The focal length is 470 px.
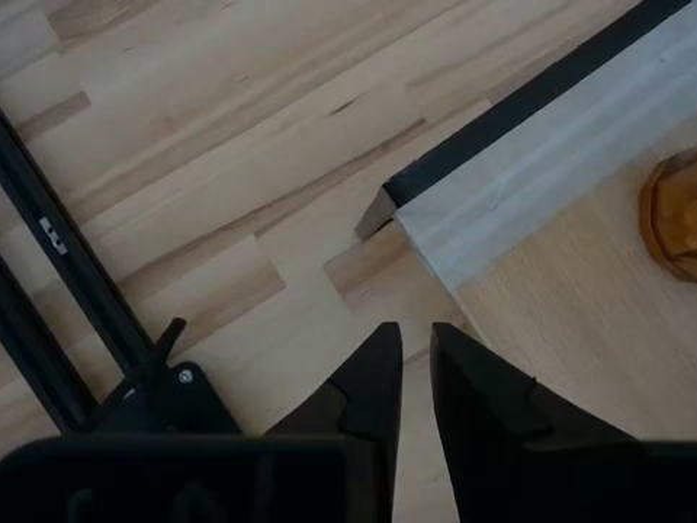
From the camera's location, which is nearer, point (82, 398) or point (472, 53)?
point (82, 398)

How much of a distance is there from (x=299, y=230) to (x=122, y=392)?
16.3 centimetres

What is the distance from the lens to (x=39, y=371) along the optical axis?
1.061 ft

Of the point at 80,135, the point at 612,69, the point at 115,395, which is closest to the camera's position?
the point at 612,69

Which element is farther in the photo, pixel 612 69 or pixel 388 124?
pixel 388 124

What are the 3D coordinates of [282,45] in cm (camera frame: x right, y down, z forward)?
(-4.9, -16.1, 35.3)

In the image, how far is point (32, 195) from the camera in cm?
32.8

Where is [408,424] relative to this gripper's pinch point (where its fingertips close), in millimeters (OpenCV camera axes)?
(30, 103, 241)

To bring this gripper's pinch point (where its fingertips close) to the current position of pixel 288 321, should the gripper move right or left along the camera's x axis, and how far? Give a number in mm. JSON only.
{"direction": "left", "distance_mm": 60}

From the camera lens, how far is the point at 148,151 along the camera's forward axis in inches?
13.70

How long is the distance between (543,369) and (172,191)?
0.907 ft

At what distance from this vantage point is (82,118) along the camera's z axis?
0.347m

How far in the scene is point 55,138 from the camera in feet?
1.134

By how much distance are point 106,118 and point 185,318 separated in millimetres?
155

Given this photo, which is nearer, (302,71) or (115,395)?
(115,395)

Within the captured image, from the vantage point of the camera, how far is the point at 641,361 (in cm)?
20.8

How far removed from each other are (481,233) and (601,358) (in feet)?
0.263

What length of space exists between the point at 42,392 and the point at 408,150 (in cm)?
30.6

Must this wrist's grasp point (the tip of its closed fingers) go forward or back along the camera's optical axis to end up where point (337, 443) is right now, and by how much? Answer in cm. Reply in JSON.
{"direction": "back", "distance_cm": 7.3}

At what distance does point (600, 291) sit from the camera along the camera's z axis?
8.16 inches

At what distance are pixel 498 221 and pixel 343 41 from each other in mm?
222

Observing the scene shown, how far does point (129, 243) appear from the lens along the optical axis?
1.134 feet

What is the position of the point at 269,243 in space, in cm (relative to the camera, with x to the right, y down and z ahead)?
(-5.8, -1.3, 34.9)

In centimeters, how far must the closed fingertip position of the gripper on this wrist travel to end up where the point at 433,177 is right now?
8.6

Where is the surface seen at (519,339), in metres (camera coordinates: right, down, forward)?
(0.076, 0.035, 0.205)

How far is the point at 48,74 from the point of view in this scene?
0.347 m

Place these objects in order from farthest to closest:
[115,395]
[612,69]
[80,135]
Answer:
[80,135] → [115,395] → [612,69]
